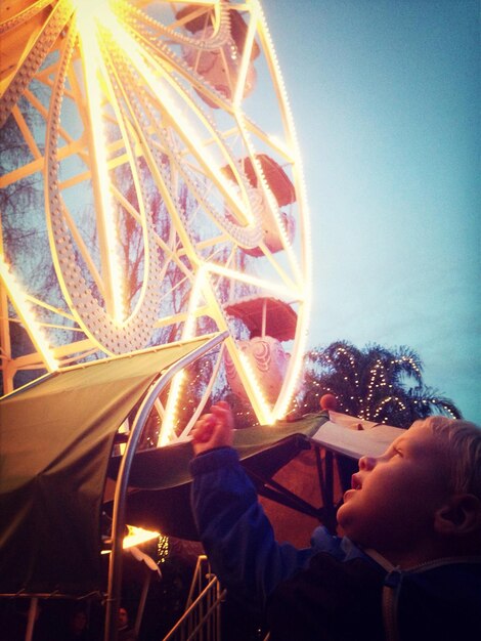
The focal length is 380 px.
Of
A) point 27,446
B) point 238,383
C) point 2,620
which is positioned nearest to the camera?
point 27,446

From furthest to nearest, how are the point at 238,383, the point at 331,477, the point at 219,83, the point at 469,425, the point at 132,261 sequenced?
the point at 132,261, the point at 219,83, the point at 238,383, the point at 331,477, the point at 469,425

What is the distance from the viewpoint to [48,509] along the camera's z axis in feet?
8.16

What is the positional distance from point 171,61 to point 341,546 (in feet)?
20.1

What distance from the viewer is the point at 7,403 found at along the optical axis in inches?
149

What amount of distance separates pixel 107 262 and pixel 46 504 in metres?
2.08

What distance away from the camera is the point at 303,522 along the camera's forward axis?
532 centimetres

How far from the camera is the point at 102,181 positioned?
372 cm

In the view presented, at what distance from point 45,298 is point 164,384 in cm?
1168

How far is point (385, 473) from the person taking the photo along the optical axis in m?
1.34

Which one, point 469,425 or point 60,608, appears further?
point 60,608

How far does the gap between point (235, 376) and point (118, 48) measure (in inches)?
281

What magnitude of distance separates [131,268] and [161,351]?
41.9 feet

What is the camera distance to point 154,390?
2879 mm

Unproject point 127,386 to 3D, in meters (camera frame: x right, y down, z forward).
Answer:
(-0.93, 0.54, 3.14)

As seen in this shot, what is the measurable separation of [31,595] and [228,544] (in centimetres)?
182

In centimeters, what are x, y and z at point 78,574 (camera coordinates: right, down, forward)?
(-95, 150, 226)

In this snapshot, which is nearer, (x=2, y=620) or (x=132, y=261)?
(x=2, y=620)

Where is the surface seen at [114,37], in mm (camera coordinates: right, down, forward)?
(-1541, -3449, 4680)

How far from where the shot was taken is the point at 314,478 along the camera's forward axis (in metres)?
5.02

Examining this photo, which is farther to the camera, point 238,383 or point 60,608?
point 238,383

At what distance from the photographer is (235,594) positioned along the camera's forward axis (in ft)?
4.23

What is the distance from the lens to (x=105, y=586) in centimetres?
223
